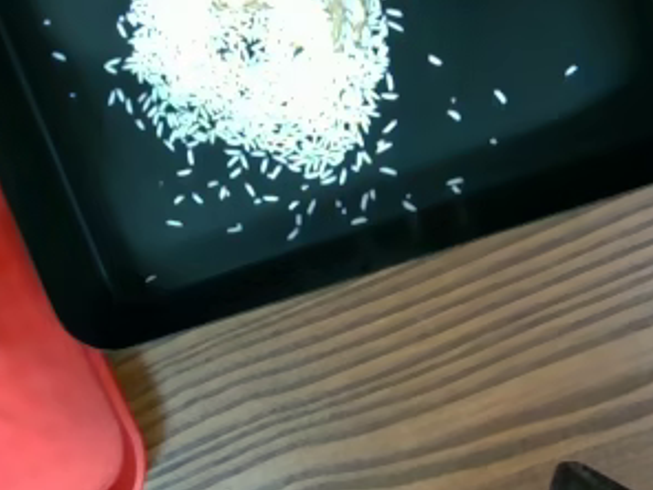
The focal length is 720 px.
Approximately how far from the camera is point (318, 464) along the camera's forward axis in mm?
341

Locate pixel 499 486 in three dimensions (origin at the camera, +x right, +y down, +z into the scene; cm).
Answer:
(7.5, 10.7, 33.8)

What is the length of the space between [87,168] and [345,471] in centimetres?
18.4

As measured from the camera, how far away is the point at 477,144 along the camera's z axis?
300mm

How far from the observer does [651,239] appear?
30.9cm

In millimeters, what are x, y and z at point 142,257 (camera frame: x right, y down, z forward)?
(-84, 6, 318)

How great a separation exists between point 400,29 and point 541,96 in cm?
6.0

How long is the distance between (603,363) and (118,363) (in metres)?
0.213

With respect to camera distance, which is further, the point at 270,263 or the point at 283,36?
the point at 270,263

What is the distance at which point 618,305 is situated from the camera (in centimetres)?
31.6

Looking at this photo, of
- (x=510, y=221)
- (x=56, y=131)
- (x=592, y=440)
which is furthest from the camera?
(x=592, y=440)

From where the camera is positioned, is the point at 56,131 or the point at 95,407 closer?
the point at 56,131

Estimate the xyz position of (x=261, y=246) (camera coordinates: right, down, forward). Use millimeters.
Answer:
(-29, 0, 315)

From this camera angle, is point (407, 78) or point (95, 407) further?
point (95, 407)

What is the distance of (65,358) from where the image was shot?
33.3 cm

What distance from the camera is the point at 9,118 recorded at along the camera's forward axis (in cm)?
29.0

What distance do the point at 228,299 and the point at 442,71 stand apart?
0.419ft

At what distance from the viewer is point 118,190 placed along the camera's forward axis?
312mm

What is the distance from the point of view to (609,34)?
0.288 metres

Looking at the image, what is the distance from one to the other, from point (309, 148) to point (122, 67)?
0.289ft

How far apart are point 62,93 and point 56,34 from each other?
0.026 meters

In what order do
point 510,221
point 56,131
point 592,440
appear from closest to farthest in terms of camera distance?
point 510,221, point 56,131, point 592,440

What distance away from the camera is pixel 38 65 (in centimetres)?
30.0
